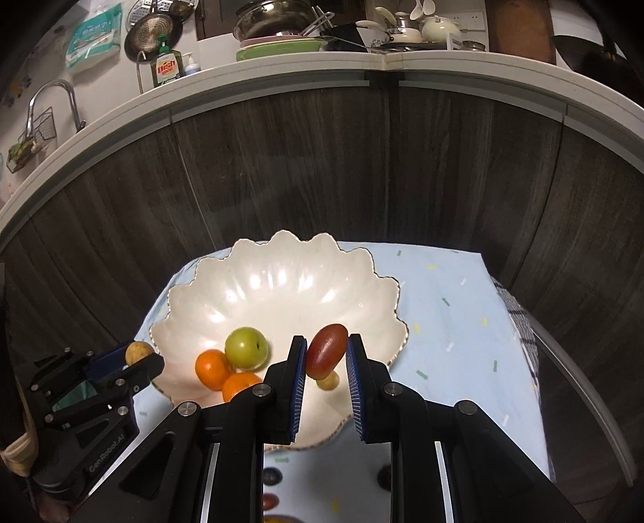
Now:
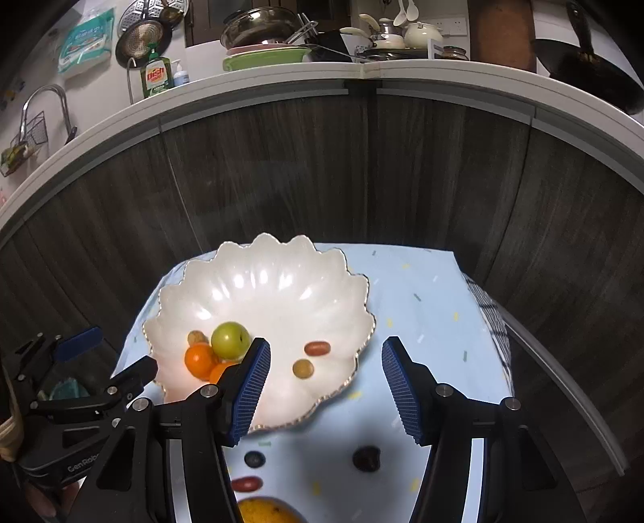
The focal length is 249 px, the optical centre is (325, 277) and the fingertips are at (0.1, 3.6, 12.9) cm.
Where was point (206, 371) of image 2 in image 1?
[219, 381]
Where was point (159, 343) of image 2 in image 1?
[167, 349]
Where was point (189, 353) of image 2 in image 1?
[200, 360]
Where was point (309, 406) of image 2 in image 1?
[335, 424]
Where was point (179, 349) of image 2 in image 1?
[190, 355]
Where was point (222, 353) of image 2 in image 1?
[237, 362]
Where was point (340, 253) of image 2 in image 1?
[367, 253]
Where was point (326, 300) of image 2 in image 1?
[350, 303]
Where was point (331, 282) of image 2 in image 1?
[356, 284]
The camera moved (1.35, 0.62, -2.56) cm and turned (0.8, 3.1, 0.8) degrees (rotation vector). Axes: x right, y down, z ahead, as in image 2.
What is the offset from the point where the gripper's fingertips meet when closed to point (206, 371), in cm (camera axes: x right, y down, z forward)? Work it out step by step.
Match in image 1: (219, 381)
Lens distortion: noticeable, but triangulation still works here
Without the rotation = (219, 381) rotated by (-0.8, -3.1, -0.8) degrees = (204, 389)
Disparity in y = 389 - 371 = 18 px
Pixels from centre = 389 - 277 = 112 px
Depth = (focal length × move down - pixels from centre × move ahead) / disparity = (249 × 0.62 - 112 × (-2.56)) / 18 = (154.38 - (-286.72)) / 18 = 441.1 / 18 = 24.5 cm
Right of the camera ≈ -13.5 cm
Down from the camera ≈ 10.7 cm
From the fingertips = (right, down, depth) - fingertips = (-13.5, 10.7, 24.5) - (0.1, 3.6, 12.9) = (-13.6, 7.1, 11.6) cm
Between the fingers? no
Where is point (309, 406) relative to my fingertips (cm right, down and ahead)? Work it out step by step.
Match in image 1: (335, 424)
Lens distortion: too large to triangulate
Estimated depth ≈ 19.7 cm
Right of the camera ≈ -1.4 cm
Down from the camera ≈ 11.3 cm
From the fingertips = (right, down, depth) - fingertips = (-1.4, 11.3, 19.7) - (0.1, 3.6, 12.9) = (-1.5, 7.7, 6.8) cm
Between the fingers? no
